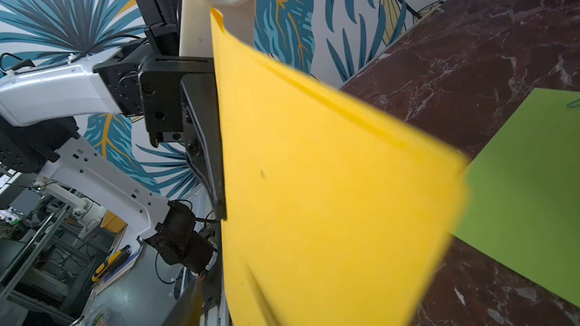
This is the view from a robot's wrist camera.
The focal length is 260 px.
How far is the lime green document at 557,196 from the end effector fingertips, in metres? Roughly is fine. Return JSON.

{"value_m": 0.33}

